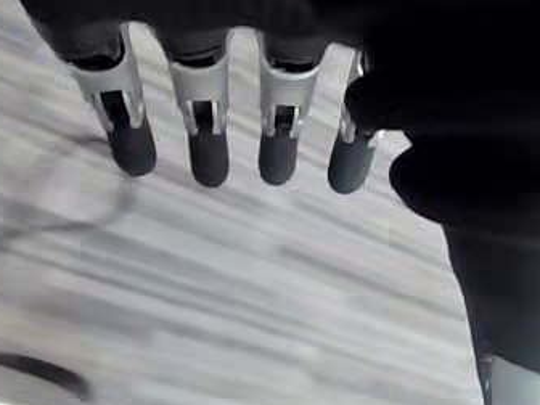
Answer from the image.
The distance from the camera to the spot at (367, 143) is 16.3 cm.
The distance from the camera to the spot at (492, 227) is 7.3 cm.
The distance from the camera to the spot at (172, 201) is 57.7 cm.
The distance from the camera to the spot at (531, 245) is 7.2 cm.
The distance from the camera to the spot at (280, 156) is 18.4 cm.
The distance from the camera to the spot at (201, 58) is 14.2 cm.
